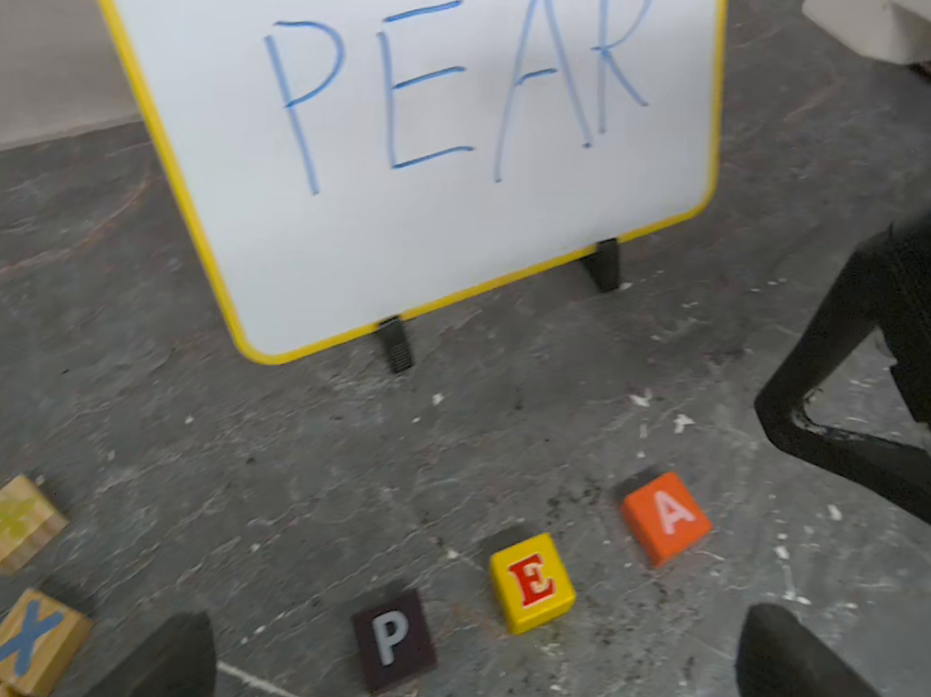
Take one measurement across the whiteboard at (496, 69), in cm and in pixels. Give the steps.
Actual span ≈ 29.8 cm
Edge pixels: (148, 122), (722, 36)
Span in pixels = sqrt((722 - 148)^2 + (122 - 36)^2) = 580 px
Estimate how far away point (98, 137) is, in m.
0.462
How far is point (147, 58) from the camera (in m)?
0.252
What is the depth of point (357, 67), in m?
0.284
